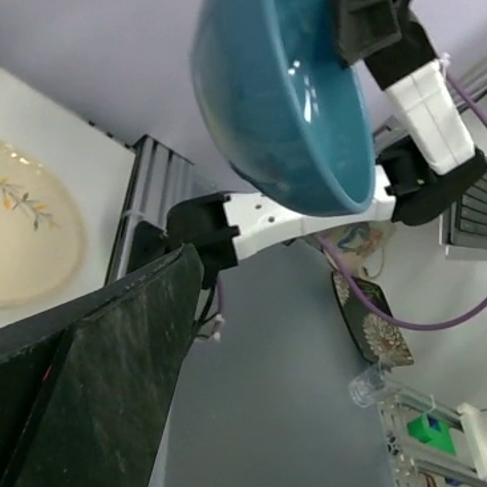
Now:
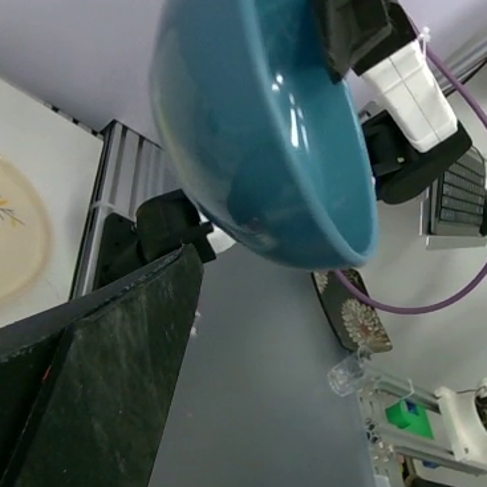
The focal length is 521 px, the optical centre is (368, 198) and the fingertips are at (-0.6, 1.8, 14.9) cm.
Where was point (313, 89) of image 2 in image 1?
[327, 78]
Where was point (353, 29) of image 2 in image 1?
[366, 33]
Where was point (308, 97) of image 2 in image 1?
[322, 84]
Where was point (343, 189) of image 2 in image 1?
[348, 154]
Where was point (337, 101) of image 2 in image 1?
[346, 86]
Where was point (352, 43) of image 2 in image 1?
[364, 43]
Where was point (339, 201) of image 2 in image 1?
[343, 162]
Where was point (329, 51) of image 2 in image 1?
[339, 42]
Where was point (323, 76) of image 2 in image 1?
[334, 66]
